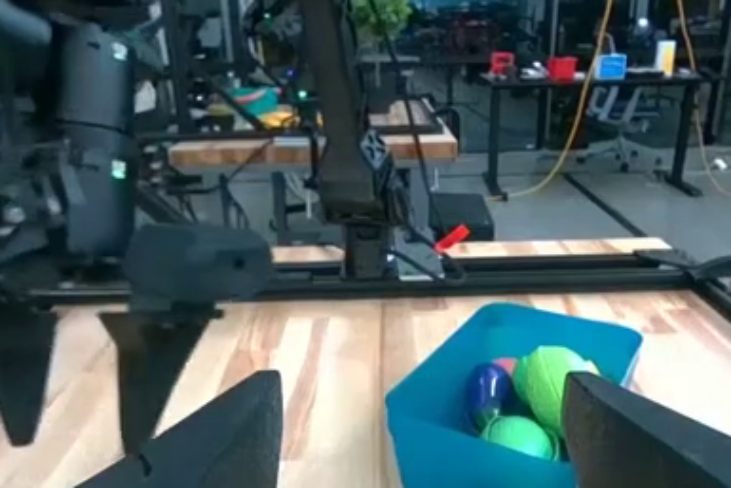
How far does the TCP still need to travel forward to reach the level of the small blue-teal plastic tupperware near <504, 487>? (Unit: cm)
19.1 cm or so.
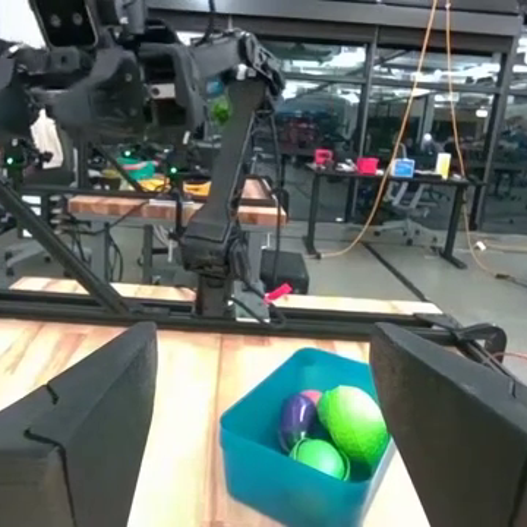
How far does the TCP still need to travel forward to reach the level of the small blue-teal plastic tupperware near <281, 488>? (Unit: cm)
17.4 cm or so.
